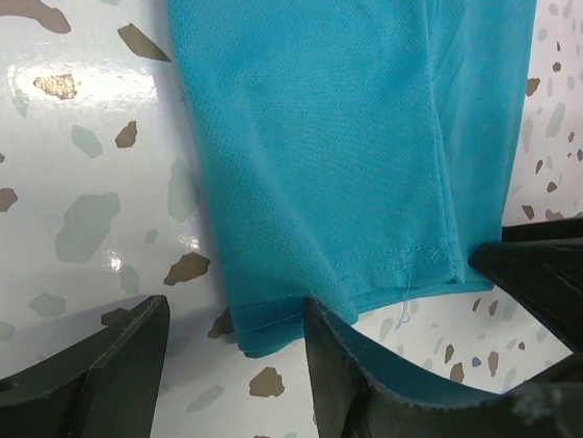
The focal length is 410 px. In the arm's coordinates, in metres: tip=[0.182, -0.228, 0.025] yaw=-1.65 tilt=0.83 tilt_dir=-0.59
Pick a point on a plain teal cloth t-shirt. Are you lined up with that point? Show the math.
Plain teal cloth t-shirt: at (355, 109)
Going straight down, the gripper lands at: (223, 298)
Gap right in the picture ≈ 0.062 m
Gap up in the picture ≈ 0.075 m
Picture right, in the arm's axes = (cos(yaw), sin(yaw)) = (cos(-1.65), sin(-1.65)) = (-0.079, -0.997)
Picture up, in the arm's axes = (-sin(yaw), cos(yaw)) = (0.997, -0.079)
Move = gap right × picture right + gap up × picture up = 0.062 × (-0.079, -0.997) + 0.075 × (0.997, -0.079) = (0.070, -0.068) m
Goal = tip + move = (0.182, -0.228) + (0.070, -0.068) = (0.252, -0.296) m
Length of the move = √(0.070² + (-0.068)²) = 0.098 m
Lined up (within 0.02 m)? 0.098 ≥ 0.02, so no
